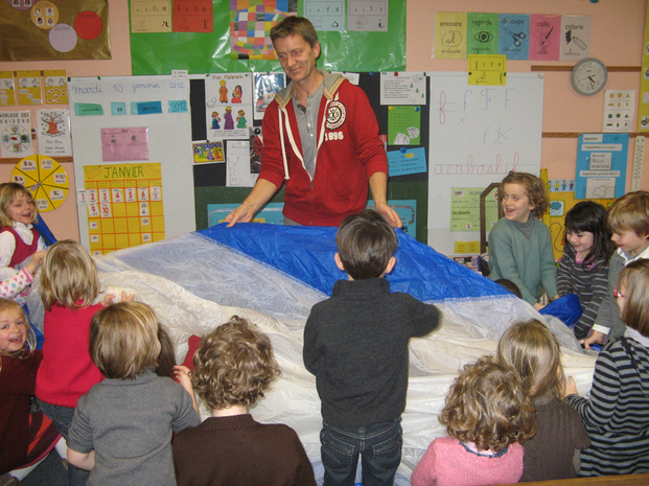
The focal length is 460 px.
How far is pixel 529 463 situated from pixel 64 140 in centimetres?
326

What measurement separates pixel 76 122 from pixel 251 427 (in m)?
2.84

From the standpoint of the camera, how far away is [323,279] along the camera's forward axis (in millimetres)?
1747

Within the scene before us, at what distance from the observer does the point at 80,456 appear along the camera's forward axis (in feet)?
3.57

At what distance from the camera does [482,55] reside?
10.2 ft

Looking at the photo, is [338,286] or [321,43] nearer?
[338,286]

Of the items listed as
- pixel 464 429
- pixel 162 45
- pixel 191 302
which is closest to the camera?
pixel 464 429

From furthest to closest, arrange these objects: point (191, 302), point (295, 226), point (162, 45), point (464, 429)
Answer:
point (162, 45) > point (295, 226) > point (191, 302) > point (464, 429)

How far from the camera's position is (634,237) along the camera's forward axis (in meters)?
1.68

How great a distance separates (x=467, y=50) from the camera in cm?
310

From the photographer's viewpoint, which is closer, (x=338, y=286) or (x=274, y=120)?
(x=338, y=286)

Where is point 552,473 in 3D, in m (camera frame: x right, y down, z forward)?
(0.55, 0.56, 1.11)

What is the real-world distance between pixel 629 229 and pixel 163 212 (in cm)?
269

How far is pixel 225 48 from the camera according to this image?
119 inches

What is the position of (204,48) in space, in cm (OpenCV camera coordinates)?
(-79, -128, 304)

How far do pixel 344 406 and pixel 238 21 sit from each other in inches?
107

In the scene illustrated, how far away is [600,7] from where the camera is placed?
3.14 metres

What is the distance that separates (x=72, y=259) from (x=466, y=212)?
8.46ft

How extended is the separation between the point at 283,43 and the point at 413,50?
4.92 feet

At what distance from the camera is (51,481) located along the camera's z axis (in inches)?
69.7

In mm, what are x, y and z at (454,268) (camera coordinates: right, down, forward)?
(481, 93, 1708)

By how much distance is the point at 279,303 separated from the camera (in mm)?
1718

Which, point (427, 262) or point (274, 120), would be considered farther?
point (274, 120)
